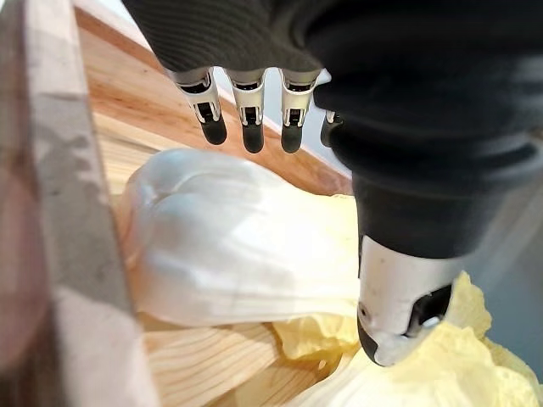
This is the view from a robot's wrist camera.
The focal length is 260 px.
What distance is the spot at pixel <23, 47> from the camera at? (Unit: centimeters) 7.9 cm.
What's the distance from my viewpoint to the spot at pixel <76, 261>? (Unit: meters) 0.067 m.
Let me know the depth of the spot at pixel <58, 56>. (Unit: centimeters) 8.5 cm.
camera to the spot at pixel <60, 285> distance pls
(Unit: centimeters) 6.4 cm.
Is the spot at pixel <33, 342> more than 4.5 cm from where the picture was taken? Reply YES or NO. YES.
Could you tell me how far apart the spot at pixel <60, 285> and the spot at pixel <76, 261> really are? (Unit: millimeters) 6 mm.
